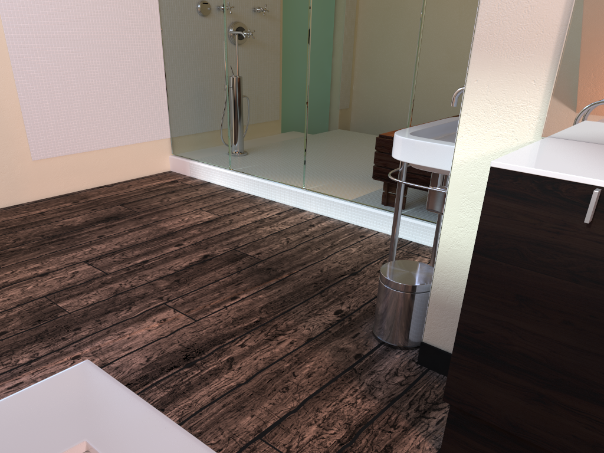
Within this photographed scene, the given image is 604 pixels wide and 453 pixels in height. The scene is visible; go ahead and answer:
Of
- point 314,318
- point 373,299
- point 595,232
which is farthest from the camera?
point 373,299

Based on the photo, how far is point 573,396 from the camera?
3.75 feet

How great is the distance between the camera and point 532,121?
1351 mm

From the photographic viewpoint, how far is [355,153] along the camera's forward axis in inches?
118

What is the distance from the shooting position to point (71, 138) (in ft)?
11.4

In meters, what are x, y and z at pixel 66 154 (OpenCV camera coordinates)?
(-1.56, -0.62, 3.47)

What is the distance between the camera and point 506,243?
111cm

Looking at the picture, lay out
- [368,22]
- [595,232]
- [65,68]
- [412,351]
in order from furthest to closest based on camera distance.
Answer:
[65,68], [368,22], [412,351], [595,232]

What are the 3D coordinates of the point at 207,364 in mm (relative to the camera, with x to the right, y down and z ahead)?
(-332, 412, 1843)

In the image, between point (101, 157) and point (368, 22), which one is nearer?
point (368, 22)

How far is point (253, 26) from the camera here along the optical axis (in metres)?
3.20

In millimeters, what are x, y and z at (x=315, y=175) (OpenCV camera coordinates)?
(86, -447, 3245)

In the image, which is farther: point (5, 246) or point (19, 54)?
point (19, 54)

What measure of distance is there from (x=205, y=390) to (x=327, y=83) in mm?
1944

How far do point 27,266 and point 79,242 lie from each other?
1.10 feet

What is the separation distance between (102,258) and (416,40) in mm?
1892

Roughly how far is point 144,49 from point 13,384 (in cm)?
271

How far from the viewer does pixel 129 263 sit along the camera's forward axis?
257 cm

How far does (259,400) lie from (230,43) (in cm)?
248

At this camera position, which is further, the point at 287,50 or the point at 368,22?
the point at 287,50

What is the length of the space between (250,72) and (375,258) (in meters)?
1.50

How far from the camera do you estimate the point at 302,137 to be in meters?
3.22

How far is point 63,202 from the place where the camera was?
11.1ft
